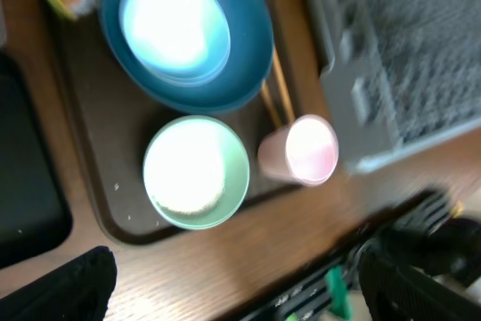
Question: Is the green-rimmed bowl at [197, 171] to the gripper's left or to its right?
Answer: left

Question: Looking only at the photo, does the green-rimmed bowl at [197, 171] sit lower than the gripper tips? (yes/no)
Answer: no

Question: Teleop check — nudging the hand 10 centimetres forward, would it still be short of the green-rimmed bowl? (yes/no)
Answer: yes

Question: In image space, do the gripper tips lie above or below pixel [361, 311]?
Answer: above

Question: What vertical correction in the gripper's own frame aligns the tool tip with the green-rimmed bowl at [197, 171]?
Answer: down 9.2 centimetres

